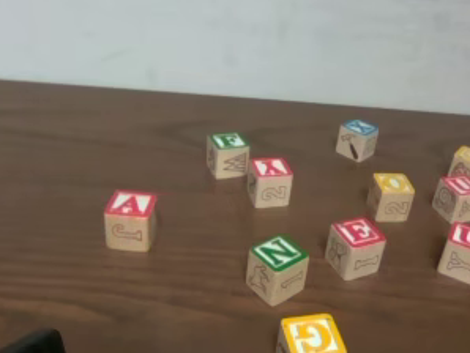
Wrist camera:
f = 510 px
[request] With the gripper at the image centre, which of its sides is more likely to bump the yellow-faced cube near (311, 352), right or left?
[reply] Right
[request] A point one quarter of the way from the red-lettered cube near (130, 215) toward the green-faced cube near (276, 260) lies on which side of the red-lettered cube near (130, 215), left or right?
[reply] Right
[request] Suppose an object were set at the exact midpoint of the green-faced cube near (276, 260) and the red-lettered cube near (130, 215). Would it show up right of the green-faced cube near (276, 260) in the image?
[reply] No
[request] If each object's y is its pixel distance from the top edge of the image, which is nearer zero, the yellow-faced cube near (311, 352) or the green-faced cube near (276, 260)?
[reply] The green-faced cube
